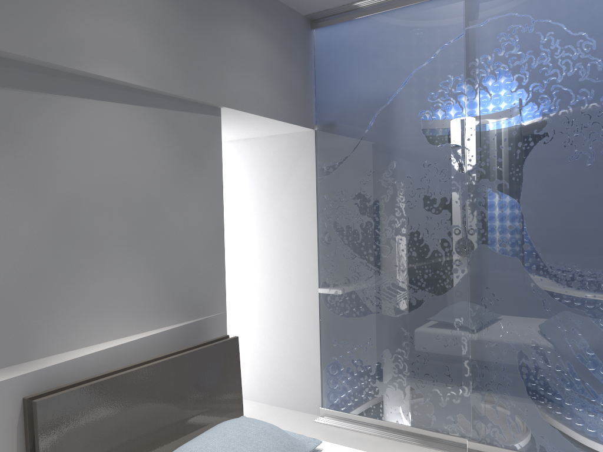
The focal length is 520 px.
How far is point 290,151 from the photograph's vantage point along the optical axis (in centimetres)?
373

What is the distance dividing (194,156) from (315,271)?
1367mm

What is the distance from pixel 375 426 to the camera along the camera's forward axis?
3.40 metres

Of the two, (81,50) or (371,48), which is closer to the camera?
(81,50)

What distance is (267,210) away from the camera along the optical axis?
386 cm

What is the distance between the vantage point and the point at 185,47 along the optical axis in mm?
2535

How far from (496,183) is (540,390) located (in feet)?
3.78

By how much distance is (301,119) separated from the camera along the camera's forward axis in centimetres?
346

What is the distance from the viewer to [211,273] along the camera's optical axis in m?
2.74

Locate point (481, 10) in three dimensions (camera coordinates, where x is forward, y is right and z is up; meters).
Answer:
(2.93, 1.01, 1.21)

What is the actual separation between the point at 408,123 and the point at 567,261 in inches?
47.2

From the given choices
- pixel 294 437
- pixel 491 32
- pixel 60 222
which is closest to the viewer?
pixel 60 222

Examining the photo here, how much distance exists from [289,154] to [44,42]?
202 cm

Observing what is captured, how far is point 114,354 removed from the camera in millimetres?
2120

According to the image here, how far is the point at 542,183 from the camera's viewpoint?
9.15 ft

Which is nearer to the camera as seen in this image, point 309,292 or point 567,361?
point 567,361

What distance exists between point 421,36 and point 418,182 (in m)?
0.88

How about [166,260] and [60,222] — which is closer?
[60,222]

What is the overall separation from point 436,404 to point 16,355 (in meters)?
2.34

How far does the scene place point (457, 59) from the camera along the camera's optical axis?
3.04 m

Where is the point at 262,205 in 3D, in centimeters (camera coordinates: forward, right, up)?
(388, -29, 15)

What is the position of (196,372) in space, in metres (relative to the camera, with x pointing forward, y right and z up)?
(2.33, -0.47, -0.65)

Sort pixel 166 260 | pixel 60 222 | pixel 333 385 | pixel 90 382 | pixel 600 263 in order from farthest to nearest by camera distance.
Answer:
pixel 333 385 → pixel 600 263 → pixel 166 260 → pixel 60 222 → pixel 90 382
